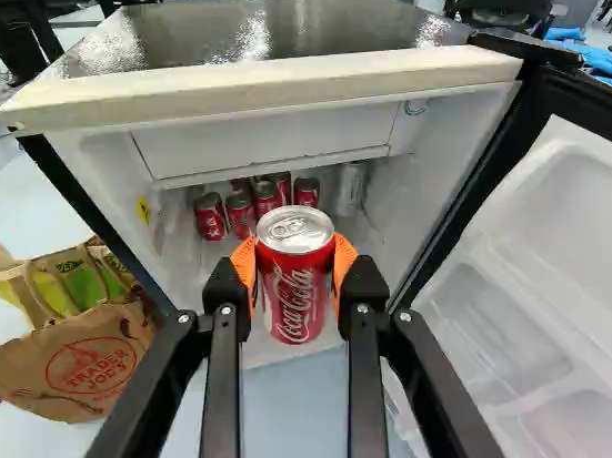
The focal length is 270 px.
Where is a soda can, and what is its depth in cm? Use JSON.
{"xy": [209, 213], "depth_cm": 52.0}
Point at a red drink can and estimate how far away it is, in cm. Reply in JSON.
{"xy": [286, 185], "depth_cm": 55.6}
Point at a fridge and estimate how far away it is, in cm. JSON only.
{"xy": [495, 216], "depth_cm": 25.4}
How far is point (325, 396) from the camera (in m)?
0.71
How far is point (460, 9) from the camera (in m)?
1.47
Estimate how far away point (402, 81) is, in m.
0.23
